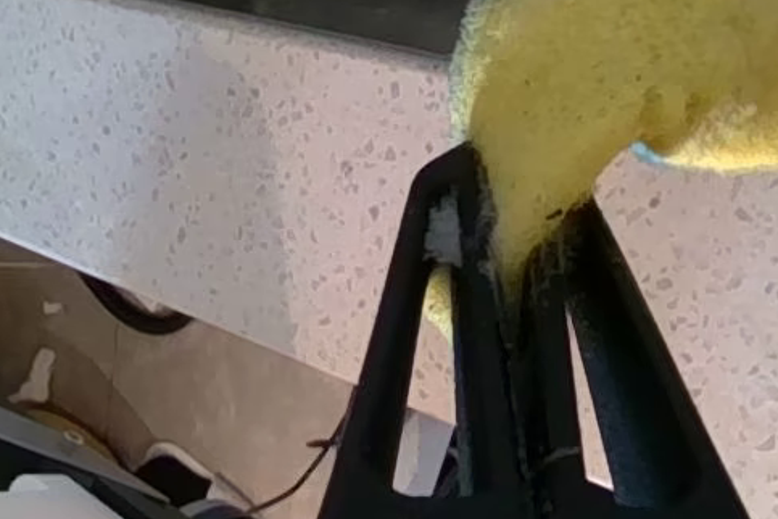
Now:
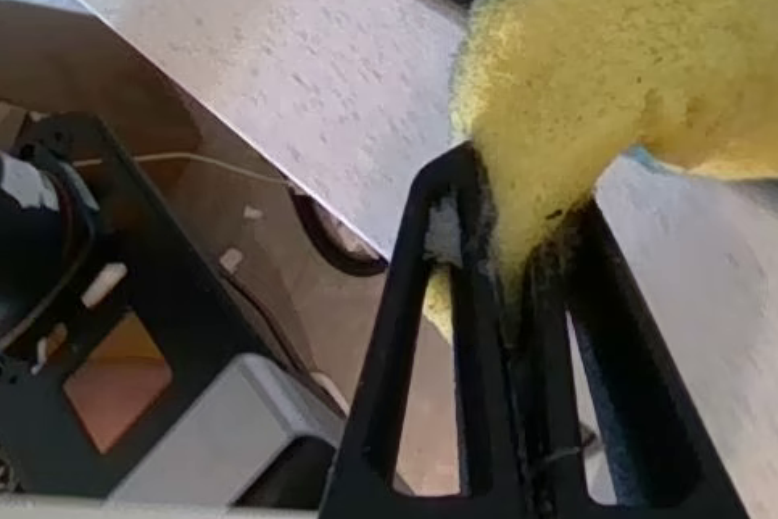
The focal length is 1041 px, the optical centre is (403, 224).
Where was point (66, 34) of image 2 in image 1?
out of view
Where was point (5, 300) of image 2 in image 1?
out of view
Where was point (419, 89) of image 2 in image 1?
out of view
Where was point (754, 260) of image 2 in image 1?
[247, 85]
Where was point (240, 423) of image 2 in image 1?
out of view
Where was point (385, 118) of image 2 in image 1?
out of view
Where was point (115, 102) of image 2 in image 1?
out of view
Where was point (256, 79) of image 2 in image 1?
out of view
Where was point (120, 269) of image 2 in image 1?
out of view
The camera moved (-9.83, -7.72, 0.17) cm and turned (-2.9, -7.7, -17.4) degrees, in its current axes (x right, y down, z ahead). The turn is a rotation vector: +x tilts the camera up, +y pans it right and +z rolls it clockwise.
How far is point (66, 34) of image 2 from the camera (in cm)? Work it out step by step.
Same point in image 1: out of view, so can't triangulate
Depth: about 178.2 cm
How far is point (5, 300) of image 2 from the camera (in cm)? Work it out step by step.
Same point in image 1: out of view, so can't triangulate
Depth: about 53.5 cm
